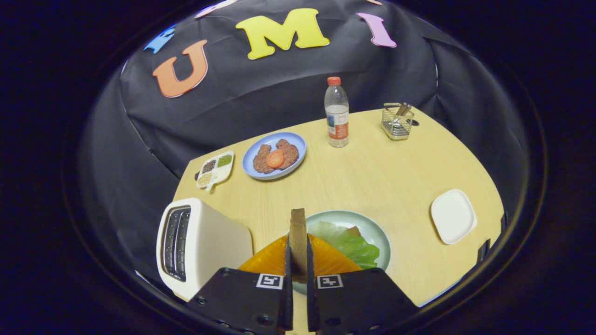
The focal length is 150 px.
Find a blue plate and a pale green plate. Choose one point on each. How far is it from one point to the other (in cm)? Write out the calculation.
Blue plate: pixel (292, 137), depth ≈ 49.7 cm
Pale green plate: pixel (346, 219), depth ≈ 25.8 cm
Gap in the image plane ≈ 25.8 cm
Depth gap = 49.7 - 25.8 = 23.9 cm
Total distance = √(gap in the image plane² + depth gap²) = √(25.8² + 23.9²) = 35.2 cm
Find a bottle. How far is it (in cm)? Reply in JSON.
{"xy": [336, 98], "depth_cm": 31.9}
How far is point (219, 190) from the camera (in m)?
0.41
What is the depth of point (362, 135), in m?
0.46
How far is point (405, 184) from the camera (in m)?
0.30
